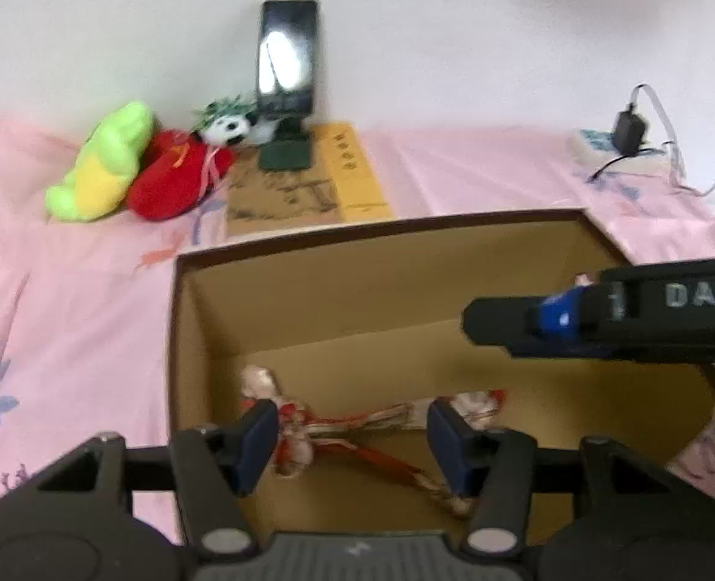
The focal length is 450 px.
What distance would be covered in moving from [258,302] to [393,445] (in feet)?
0.447

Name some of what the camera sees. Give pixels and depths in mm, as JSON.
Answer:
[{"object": "charger", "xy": [621, 151], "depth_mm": 592}, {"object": "small panda plush", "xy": [229, 129], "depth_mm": 507}, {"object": "red plush", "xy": [177, 181], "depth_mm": 474}, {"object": "dark stand", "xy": [287, 78], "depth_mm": 510}, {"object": "open cardboard box", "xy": [384, 284], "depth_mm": 334}, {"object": "yellow booklet", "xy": [311, 187], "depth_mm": 509}]

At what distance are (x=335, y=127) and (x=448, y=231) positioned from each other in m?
0.376

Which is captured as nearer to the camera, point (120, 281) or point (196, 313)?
point (196, 313)

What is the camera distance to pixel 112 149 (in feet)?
1.375

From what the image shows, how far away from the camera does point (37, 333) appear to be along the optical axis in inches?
13.69

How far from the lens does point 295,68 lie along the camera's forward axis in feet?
1.666

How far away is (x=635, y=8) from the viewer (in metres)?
0.536

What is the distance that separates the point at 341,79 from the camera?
1.919 ft

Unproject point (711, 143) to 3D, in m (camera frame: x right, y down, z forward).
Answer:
(0.802, -0.341, 0.756)

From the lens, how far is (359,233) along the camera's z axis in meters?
0.299

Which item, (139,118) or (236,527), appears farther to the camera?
(139,118)

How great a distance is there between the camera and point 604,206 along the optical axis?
53.8 cm

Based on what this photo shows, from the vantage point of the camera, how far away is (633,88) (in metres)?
0.647

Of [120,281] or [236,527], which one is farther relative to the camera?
[120,281]

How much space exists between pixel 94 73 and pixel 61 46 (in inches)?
2.69

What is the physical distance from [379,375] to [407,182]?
28.0 centimetres

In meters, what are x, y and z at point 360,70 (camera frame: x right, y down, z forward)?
(0.004, -0.307, 0.580)
